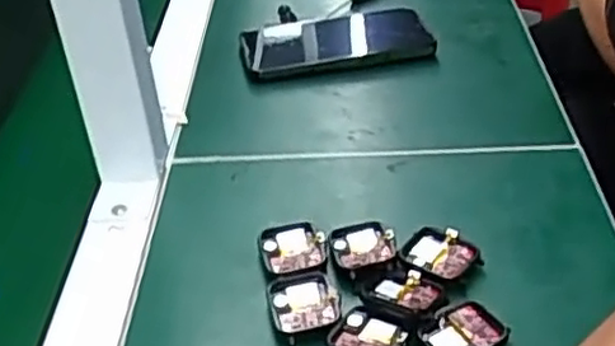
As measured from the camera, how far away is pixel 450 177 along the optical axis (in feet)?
1.875

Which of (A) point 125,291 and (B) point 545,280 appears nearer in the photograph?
(B) point 545,280

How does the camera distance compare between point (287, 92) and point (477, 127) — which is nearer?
point (477, 127)

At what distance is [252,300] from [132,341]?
0.070 metres

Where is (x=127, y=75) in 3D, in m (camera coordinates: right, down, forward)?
(-0.111, -0.061, 0.527)

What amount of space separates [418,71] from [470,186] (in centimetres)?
18.1

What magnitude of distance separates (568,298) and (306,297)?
0.155 m

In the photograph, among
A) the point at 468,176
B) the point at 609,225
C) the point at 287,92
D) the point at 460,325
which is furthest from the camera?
the point at 287,92

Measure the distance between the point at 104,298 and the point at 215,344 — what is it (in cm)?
9.7

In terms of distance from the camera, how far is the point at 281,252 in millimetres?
507

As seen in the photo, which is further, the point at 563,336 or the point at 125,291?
the point at 125,291

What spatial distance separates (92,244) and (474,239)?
24.3 centimetres

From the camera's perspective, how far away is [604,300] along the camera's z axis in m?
0.466

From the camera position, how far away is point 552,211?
528 mm

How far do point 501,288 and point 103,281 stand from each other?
0.817 ft

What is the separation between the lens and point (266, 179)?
0.580 metres

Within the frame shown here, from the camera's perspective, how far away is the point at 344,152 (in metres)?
0.605

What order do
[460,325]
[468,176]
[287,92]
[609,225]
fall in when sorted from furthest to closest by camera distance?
[287,92], [468,176], [609,225], [460,325]

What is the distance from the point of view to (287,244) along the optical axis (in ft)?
1.668

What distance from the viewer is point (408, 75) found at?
0.703m

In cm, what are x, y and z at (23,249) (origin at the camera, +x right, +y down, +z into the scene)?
(-17.3, 4.7, 52.5)

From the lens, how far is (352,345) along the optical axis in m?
0.437

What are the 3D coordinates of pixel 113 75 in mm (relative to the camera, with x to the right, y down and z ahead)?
(-120, -61, 527)
